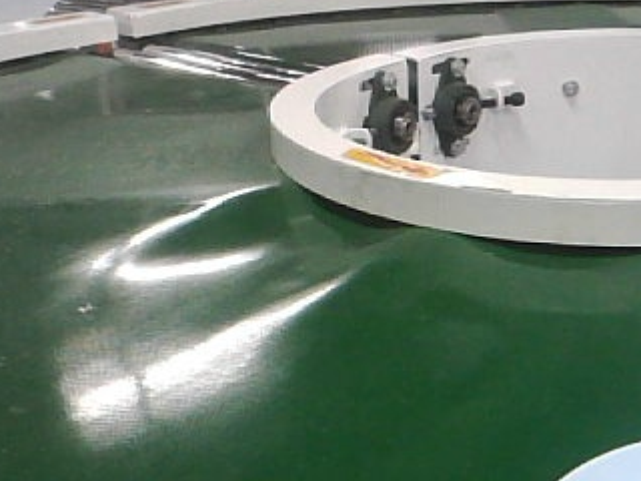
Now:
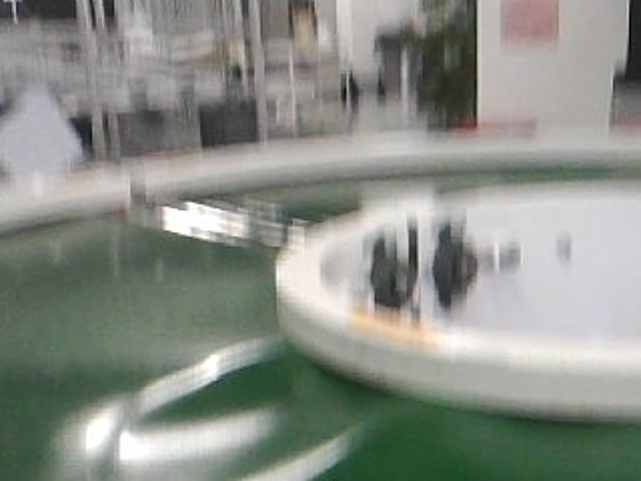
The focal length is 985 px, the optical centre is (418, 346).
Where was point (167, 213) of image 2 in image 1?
[155, 52]
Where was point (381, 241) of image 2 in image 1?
[379, 82]
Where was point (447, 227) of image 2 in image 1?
[448, 68]
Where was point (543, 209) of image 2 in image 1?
[550, 47]
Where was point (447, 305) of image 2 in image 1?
[449, 149]
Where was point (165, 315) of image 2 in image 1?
[158, 154]
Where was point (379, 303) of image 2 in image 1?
[379, 145]
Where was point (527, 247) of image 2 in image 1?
[532, 87]
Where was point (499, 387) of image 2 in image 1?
[503, 221]
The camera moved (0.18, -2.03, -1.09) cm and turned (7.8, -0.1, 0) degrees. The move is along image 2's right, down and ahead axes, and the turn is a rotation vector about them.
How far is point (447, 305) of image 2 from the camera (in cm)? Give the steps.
In image 1: (449, 149)
Lens distortion: small
Without the rotation = (449, 149) rotated by (-7.8, 0.1, 0) degrees = (450, 286)
Disparity in y = 286 − 305 = -19 px
Pixels from centre = 286 − 346 = -60 px
Depth = (focal length × move down − pixels from centre × move ahead) ÷ disparity = (985 × (-2.03) − (-60) × (-1.09)) ÷ (-19) = (-1999.55 − 65.4) ÷ (-19) = -2064.95 ÷ (-19) = 108.7 cm
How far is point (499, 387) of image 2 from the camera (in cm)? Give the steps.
In image 1: (503, 221)
Lens distortion: small
Without the rotation = (503, 221) rotated by (-7.8, 0.1, 0) degrees = (504, 356)
Disparity in y = 356 − 387 = -31 px
Pixels from centre = 356 − 346 = 10 px
Depth = (focal length × move down − pixels from centre × move ahead) ÷ disparity = (985 × (-2.03) − 10 × (-1.09)) ÷ (-31) = (-1999.55 − (-10.9)) ÷ (-31) = -1988.65 ÷ (-31) = 64.2 cm
